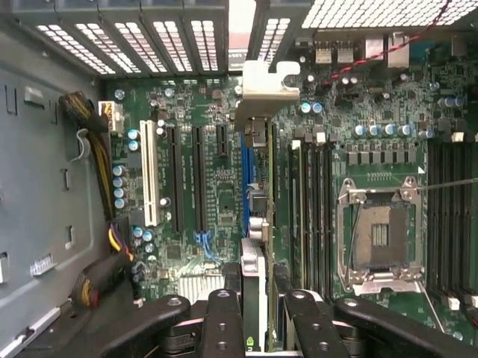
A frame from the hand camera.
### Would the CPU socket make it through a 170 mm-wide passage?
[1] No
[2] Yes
2

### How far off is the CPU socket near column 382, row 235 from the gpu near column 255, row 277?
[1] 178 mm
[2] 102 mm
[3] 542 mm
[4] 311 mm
1

